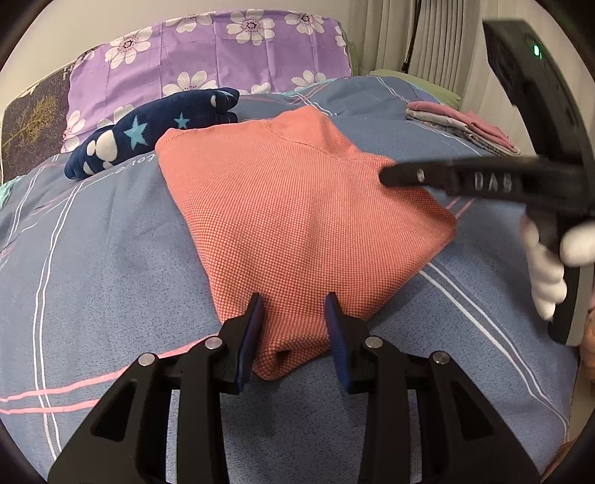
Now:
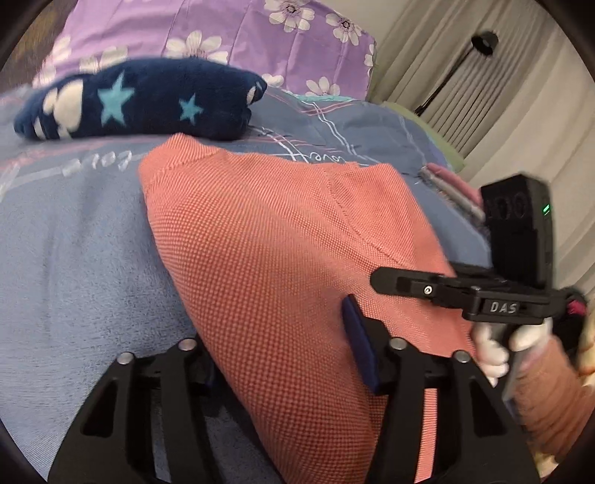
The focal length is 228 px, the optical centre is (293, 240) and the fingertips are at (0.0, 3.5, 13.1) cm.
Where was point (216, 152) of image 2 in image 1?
[191, 130]
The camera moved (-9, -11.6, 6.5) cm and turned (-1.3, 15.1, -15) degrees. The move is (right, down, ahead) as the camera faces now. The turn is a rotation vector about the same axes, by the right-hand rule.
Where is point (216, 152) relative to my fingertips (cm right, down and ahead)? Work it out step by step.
In image 1: (191, 130)
Lens distortion: too large to triangulate
Depth by eye ≈ 12.4 cm
Right of the camera ≈ -4.6 cm
Down from the camera ≈ -5.3 cm
Offset = (right, down, depth) - fingertips = (-4.6, -5.3, 12.4) - (0.0, 3.5, 13.1) = (-4.6, -8.8, -0.7) cm
If I closed now, would that point be between the fingertips? no
